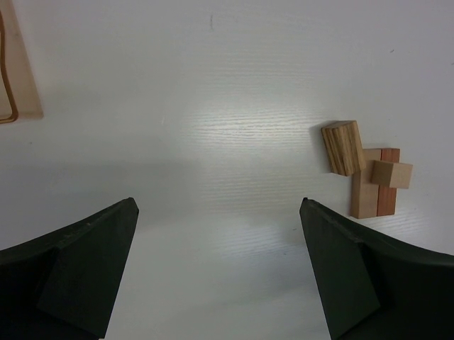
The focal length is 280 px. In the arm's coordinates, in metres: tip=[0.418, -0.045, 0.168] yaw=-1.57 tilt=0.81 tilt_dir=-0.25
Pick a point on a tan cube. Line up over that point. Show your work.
Tan cube: at (390, 173)
Where the gripper would land: (184, 174)
Offset right in the picture: about 0.235 m
Offset up in the picture: about -0.003 m
Picture right, in the arm's axes = (cos(yaw), sin(yaw)) = (cos(-1.57), sin(-1.57)) = (0.001, -1.000)
Picture up, in the arm's axes = (-sin(yaw), cos(yaw)) = (1.000, 0.001)
Move = offset right * picture right + offset up * picture up = 0.235 * (0.001, -1.000) + (-0.003) * (1.000, 0.001) = (-0.003, -0.235) m
New position = tip + move = (0.418, -0.045) + (-0.003, -0.235) = (0.415, -0.280) m
Distance to move = sqrt((-0.003)^2 + (-0.235)^2) = 0.235 m
Lined up already (within 0.02 m)? 0.235 >= 0.02, so no
